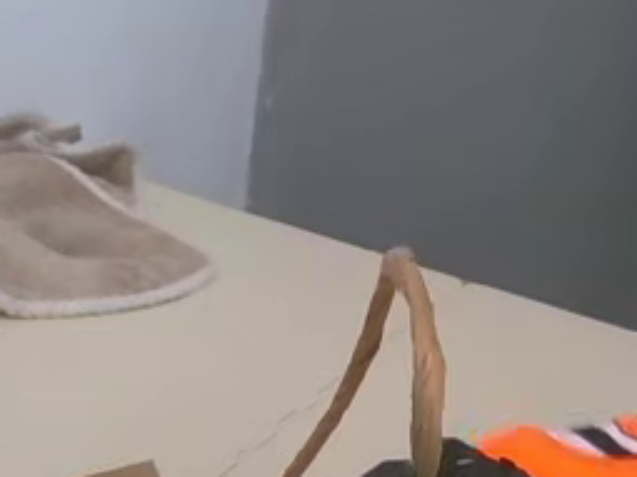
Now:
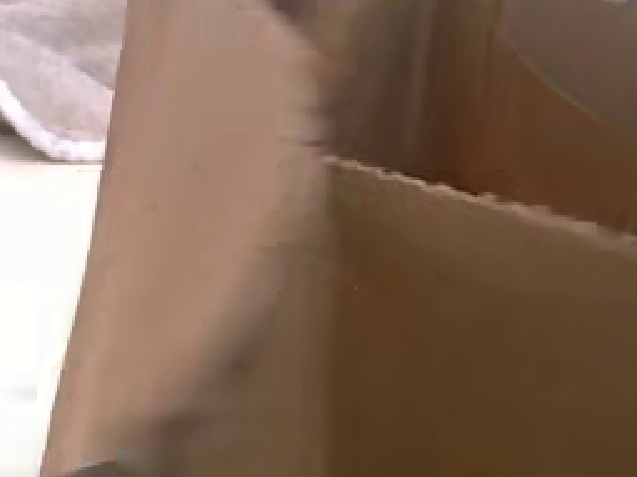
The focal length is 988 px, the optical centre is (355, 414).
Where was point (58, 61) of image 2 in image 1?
[11, 228]
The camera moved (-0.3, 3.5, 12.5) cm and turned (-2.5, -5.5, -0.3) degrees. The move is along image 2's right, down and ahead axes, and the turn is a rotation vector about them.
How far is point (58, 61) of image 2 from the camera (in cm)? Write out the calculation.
Match in image 1: (11, 228)
Lens distortion: small
With the camera's turn undone = (11, 228) rotated by (2.5, 5.5, 0.3) degrees = (113, 187)
Disparity in y = 187 - 61 = 126 px
Pixels from centre = 187 - 414 = -227 px
Depth = (focal length * move down - pixels from centre * move ahead) / disparity = (988 * 3.5 - (-227) * 12.5) / 126 = (3458 - (-2837.5)) / 126 = 6295.5 / 126 = 50.0 cm
